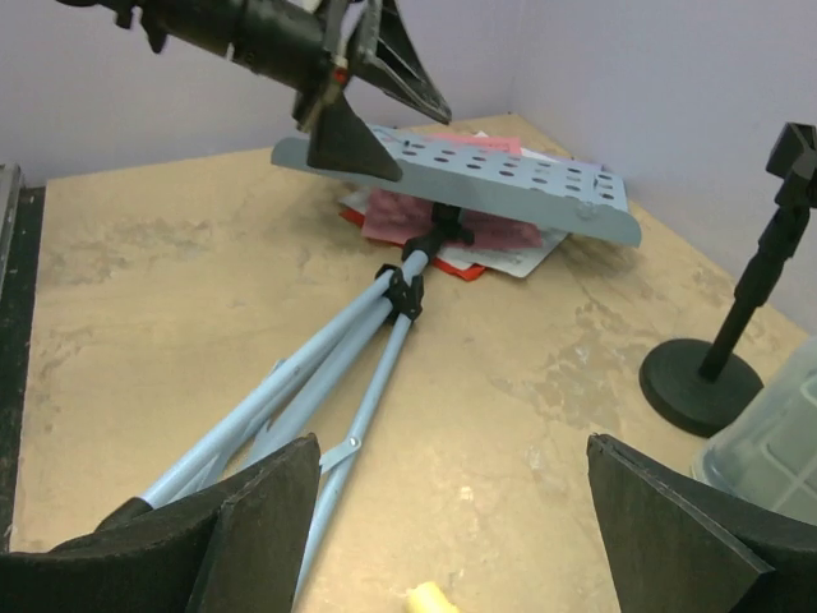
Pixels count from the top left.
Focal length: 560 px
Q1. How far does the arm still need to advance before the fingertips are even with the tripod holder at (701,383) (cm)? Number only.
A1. 23.1

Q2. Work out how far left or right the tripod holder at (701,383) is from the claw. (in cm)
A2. right: 21.6

